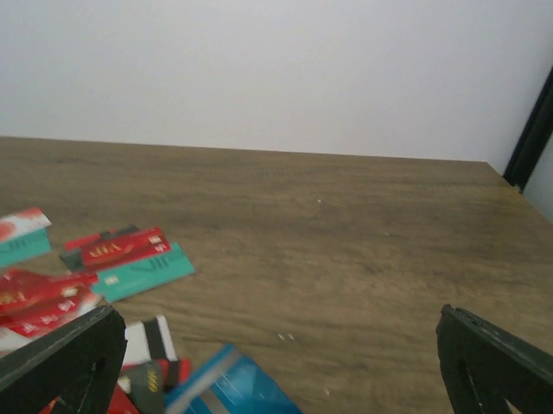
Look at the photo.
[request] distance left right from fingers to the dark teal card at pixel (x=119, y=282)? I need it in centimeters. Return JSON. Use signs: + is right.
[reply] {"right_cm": -15.5}
